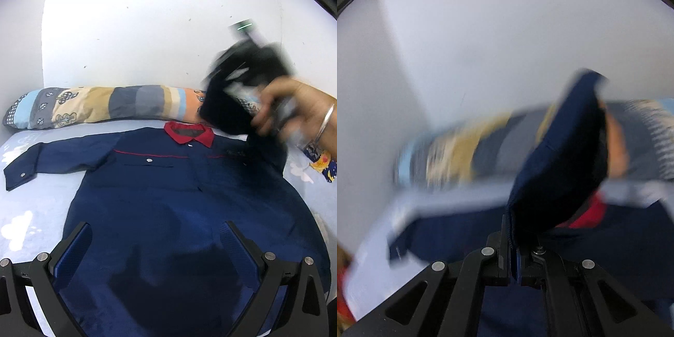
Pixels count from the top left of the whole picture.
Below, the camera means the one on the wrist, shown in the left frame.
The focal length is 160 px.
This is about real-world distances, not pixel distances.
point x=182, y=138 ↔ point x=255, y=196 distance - 10.6 in.
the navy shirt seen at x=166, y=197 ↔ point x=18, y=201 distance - 13.5 in.
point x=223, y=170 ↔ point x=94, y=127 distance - 18.2 in.
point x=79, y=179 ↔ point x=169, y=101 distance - 16.8 in.
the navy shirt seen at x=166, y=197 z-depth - 11.6 in.
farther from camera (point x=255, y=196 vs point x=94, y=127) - Point x=94, y=127.
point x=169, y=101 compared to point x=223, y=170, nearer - Point x=223, y=170.
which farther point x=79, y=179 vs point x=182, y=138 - Point x=182, y=138.
